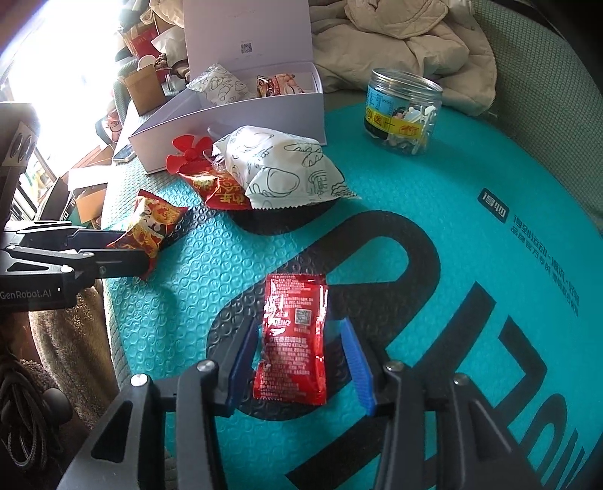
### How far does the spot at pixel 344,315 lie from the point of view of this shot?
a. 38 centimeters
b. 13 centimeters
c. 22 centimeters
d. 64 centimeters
b

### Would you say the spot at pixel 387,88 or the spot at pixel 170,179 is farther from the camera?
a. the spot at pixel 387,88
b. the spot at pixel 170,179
b

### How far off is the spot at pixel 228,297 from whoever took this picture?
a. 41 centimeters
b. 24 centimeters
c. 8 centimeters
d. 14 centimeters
d

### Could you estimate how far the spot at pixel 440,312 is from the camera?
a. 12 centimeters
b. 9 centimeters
a

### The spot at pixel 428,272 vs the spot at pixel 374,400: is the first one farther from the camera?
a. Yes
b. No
a

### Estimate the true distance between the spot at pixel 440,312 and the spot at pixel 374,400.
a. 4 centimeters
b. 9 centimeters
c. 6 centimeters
b

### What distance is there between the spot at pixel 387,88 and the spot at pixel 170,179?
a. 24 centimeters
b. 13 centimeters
a

